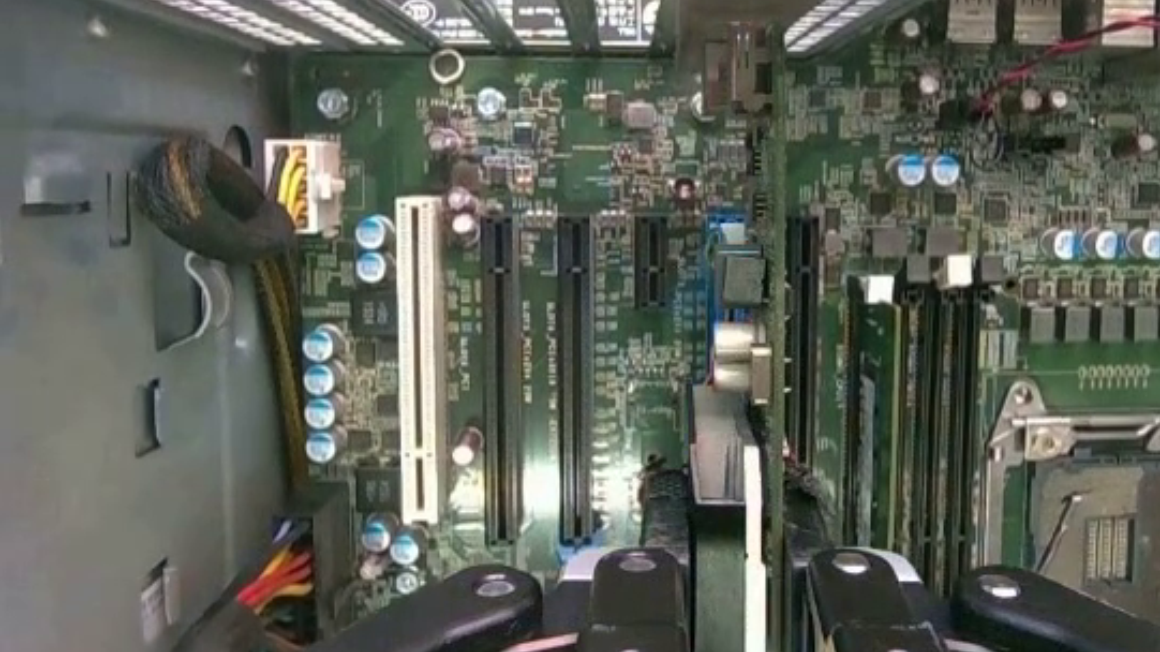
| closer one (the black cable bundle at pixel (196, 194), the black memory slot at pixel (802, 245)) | the black cable bundle |
